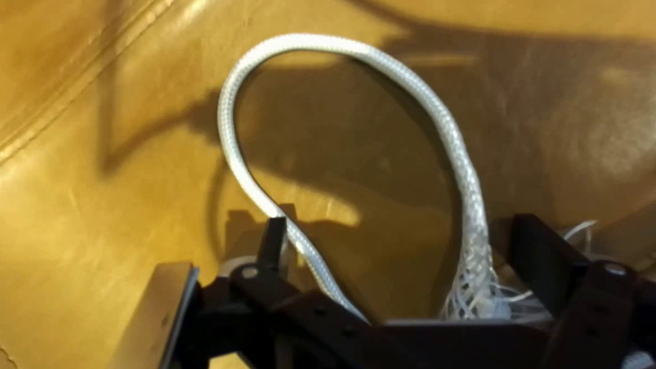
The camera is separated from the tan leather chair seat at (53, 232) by 18 cm.
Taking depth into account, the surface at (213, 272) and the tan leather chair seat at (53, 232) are 7 cm apart.
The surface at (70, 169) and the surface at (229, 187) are 7 cm apart.
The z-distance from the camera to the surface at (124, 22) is 17 cm.
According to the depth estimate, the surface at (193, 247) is 18 cm from the camera.
